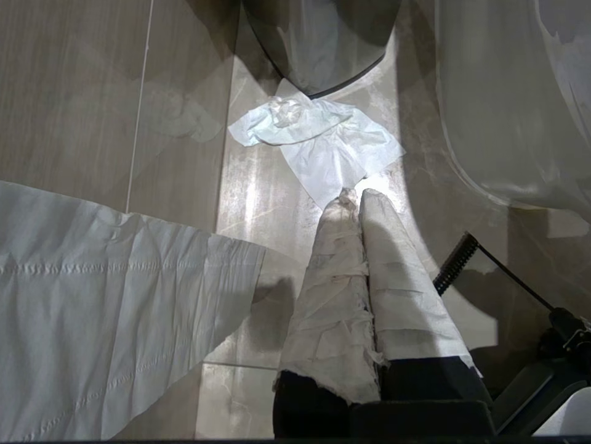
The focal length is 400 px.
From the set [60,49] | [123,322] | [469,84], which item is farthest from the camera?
[469,84]

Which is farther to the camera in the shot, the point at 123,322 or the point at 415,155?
the point at 415,155

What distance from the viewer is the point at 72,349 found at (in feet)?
0.501

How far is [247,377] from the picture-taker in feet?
2.125

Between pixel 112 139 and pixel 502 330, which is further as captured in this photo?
pixel 502 330

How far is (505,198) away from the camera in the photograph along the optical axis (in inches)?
24.37

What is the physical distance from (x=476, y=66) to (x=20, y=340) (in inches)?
22.42

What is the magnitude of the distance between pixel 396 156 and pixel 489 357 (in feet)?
1.179

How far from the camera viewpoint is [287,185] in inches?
25.92

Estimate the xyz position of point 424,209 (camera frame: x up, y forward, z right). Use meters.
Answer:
(0.019, 0.644, 0.210)

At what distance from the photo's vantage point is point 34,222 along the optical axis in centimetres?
12.5

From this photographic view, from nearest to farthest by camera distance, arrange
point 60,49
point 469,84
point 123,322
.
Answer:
point 123,322, point 60,49, point 469,84

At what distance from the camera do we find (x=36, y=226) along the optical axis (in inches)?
4.94

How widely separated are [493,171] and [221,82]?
432 millimetres

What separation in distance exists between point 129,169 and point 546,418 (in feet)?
1.523

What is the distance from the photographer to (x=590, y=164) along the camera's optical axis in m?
0.276

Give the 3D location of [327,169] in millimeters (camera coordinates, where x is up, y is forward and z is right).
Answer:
(84, 646, 52)

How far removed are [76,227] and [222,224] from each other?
1.705 ft

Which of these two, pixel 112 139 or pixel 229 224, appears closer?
pixel 112 139

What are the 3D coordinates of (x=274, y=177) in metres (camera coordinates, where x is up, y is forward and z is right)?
(0.073, 0.661, -0.034)

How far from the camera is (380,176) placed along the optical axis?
0.643m

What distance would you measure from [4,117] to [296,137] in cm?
45.3

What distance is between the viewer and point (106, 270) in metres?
0.169
